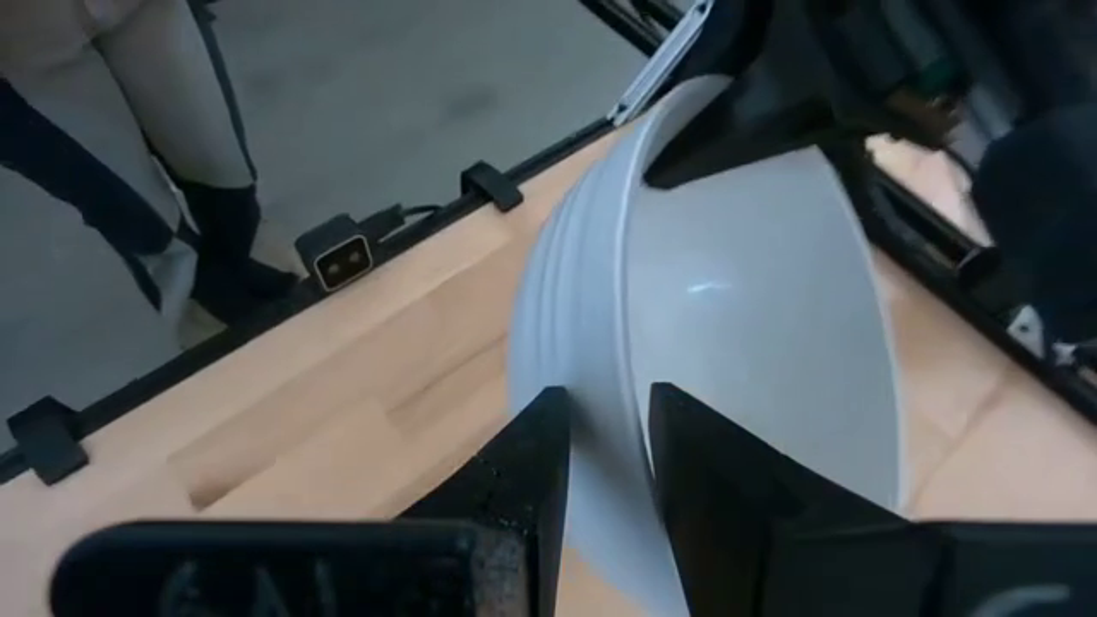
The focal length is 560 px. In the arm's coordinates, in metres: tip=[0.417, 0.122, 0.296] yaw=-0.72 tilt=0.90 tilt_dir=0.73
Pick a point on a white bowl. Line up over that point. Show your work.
White bowl: pixel (698, 288)
Spot straight below the gripper: (605, 406)
Offset right in the image ≈ 0.048 m
Offset up in the image ≈ 0.065 m
Image right, in the arm's axes = (cos(yaw), sin(yaw)) = (cos(-0.72), sin(-0.72)) = (0.752, -0.659)
Image up, in the arm's axes = (-sin(yaw), cos(yaw)) = (0.659, 0.752)
Move = offset right * image right + offset up * image up = 0.048 * (0.752, -0.659) + 0.065 * (0.659, 0.752) = (0.079, 0.017) m
Target = tip + move = (0.417, 0.122) + (0.079, 0.017) = (0.496, 0.139) m
Length of the move = sqrt(0.079^2 + 0.017^2) = 0.081 m
Lined up to begin with (within 0.02 m)? 0.081 >= 0.02, so no
